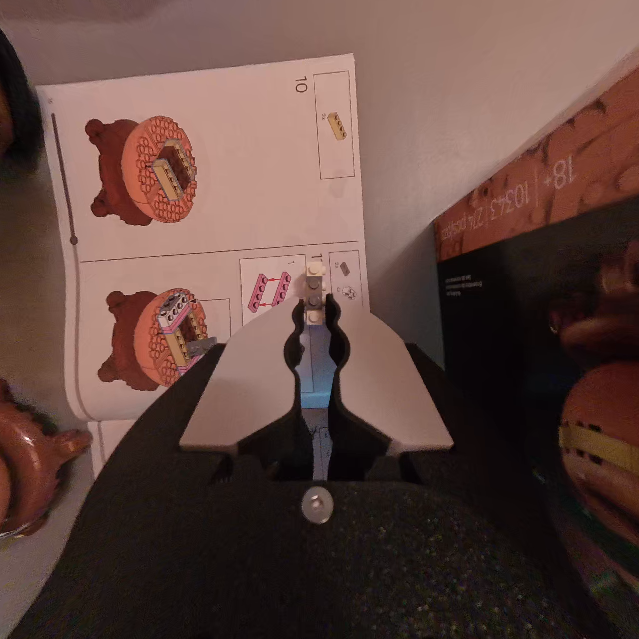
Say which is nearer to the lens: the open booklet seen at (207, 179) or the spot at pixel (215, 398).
the spot at pixel (215, 398)
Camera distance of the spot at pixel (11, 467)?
I'd say 6 inches.
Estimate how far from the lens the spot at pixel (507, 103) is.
About 6 inches.
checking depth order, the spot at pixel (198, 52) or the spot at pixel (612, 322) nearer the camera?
That would be the spot at pixel (612, 322).
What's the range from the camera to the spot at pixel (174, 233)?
Depth: 6 inches.
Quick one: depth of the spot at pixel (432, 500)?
Looks like 2 inches.
